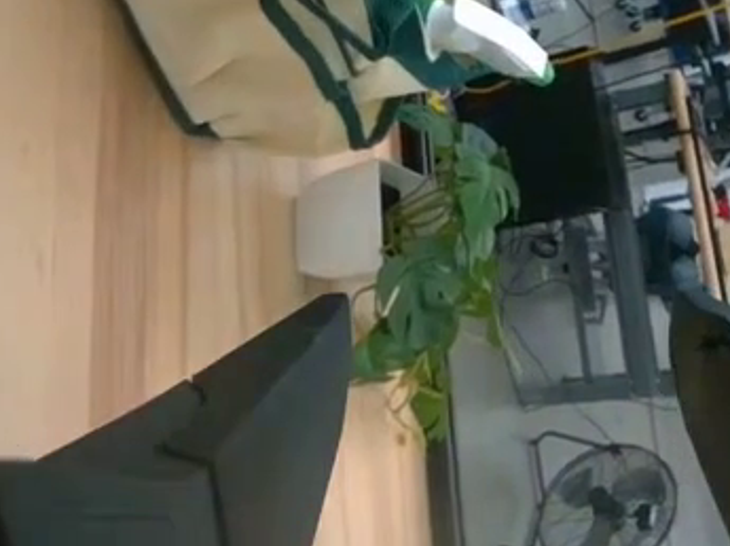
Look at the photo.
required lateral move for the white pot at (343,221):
Left.
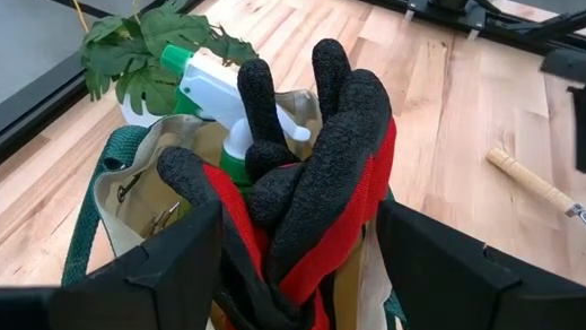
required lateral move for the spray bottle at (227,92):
Left.
